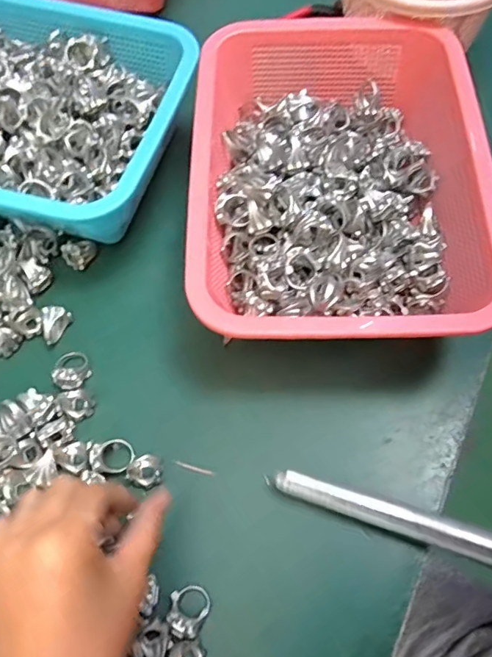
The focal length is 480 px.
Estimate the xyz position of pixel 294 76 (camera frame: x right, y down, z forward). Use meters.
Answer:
(0.042, -0.214, 0.419)

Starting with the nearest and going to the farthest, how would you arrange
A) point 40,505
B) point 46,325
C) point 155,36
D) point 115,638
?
1. point 115,638
2. point 40,505
3. point 46,325
4. point 155,36

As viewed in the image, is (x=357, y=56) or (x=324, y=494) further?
(x=357, y=56)

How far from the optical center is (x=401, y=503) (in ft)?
0.958

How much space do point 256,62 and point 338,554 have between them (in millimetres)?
375

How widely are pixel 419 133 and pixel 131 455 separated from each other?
1.086 feet

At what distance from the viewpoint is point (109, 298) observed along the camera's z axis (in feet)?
1.203

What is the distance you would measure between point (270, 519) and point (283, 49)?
0.363m

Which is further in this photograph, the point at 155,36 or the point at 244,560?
the point at 155,36

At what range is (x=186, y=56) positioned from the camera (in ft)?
1.219

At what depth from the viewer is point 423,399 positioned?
323 mm

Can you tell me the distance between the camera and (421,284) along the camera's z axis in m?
0.324

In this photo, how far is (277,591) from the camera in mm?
275

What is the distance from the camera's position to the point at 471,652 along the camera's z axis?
34.1cm

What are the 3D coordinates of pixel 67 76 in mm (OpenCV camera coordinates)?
(-139, -196, 390)

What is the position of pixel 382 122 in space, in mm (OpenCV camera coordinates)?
(113, -170, 402)

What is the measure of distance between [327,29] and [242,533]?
0.390 m

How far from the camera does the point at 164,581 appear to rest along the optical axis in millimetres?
278

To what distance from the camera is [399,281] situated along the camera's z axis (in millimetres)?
330

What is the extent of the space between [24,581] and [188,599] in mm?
120

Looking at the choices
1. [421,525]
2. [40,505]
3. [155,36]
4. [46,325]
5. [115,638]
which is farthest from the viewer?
[155,36]

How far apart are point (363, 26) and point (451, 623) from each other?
0.470 meters
